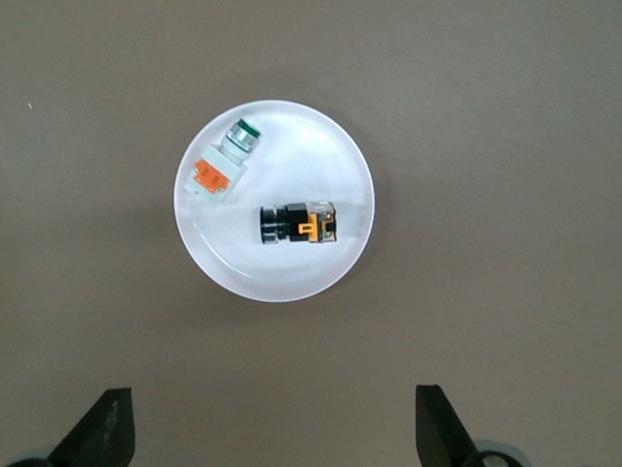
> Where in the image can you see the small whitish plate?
<277, 273>
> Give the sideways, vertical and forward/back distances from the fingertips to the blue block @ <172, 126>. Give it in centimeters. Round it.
Blue block not found.
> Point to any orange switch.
<298, 224>
